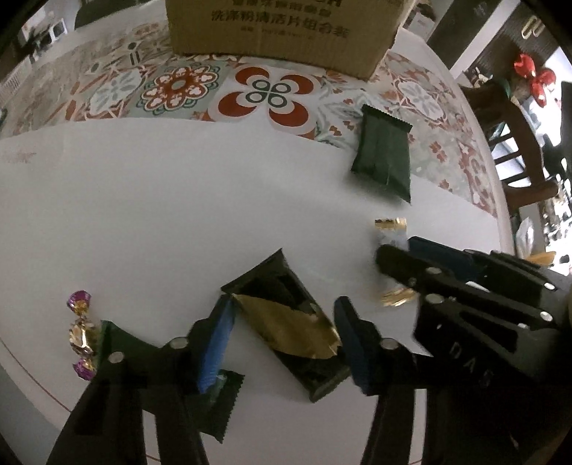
the spot at x=329, y=74 distance from viewpoint	8 inches
camera-to-spot at x=250, y=429 distance	4 inches
the black-and-gold packet at pixel x=287, y=325 ↔ the spot at x=201, y=270 distance	2 inches
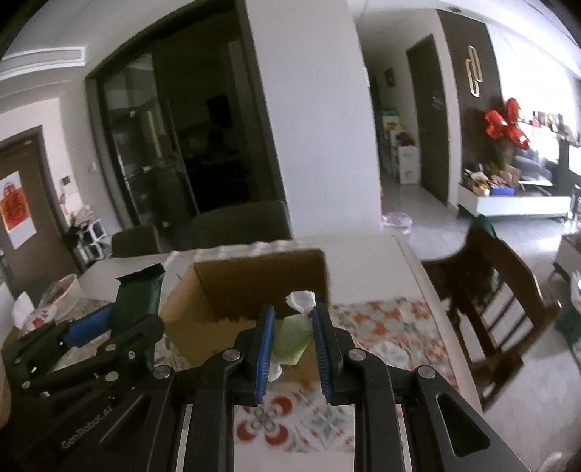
the pale green wrapped sweet at pixel x=292, y=336 distance from viewpoint	5 inches
camera-to-spot at x=363, y=110 distance	45 inches
the pale green wrapped sweet at pixel x=292, y=336 ↔ the spot at x=179, y=336 distance	9 inches
